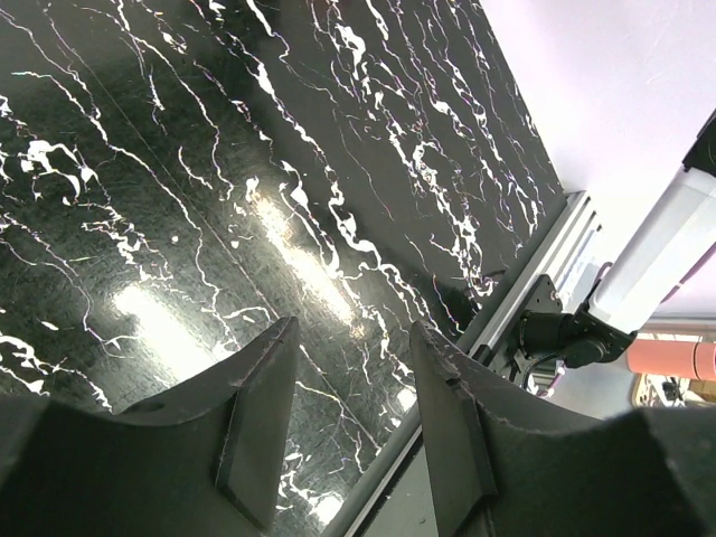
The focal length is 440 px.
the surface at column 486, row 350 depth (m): 0.56
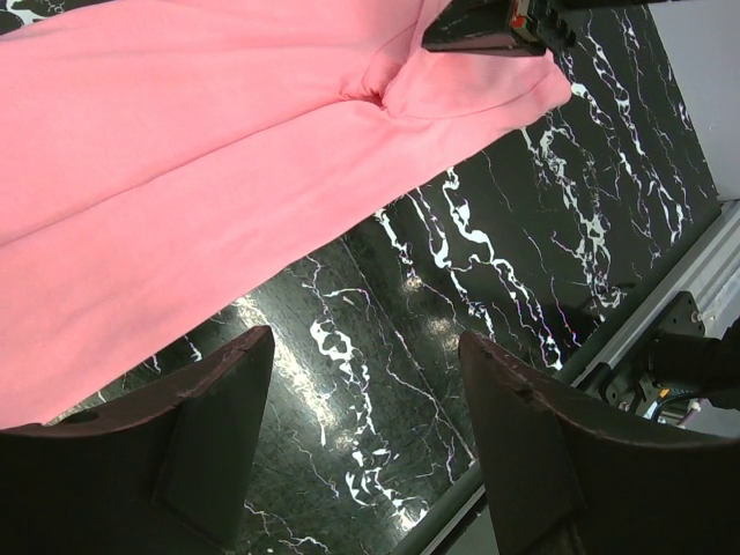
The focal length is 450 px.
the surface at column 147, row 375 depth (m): 0.30
